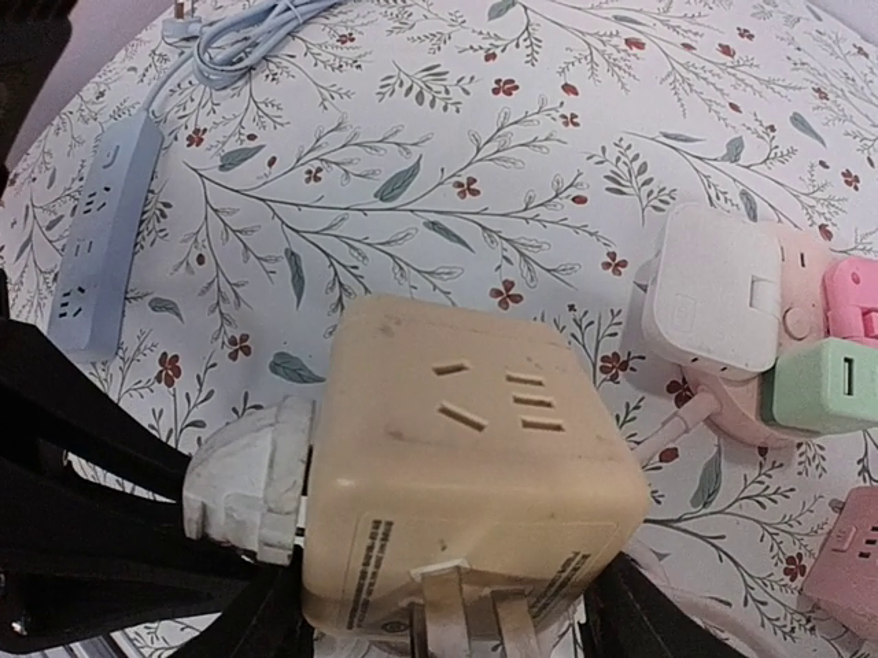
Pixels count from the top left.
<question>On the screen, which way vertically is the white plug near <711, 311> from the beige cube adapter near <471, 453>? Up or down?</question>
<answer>Up.</answer>
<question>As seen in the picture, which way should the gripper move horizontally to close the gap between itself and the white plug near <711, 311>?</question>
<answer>Right.</answer>
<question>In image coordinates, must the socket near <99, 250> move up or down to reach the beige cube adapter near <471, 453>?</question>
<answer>Down.</answer>
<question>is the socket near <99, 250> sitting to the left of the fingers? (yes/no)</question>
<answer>Yes.</answer>
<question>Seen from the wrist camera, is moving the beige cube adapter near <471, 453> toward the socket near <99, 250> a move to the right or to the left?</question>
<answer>Left.</answer>
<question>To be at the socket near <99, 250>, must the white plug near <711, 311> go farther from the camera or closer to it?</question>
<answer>Farther.</answer>
